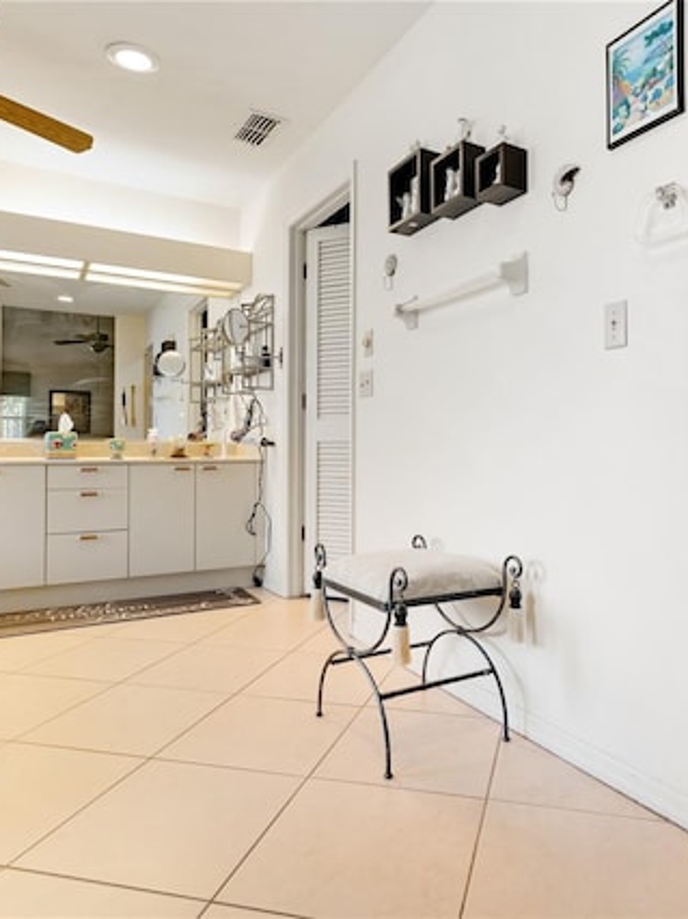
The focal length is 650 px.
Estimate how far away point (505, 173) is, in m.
1.92
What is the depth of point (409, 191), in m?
2.39
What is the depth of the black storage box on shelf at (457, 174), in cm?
210.9
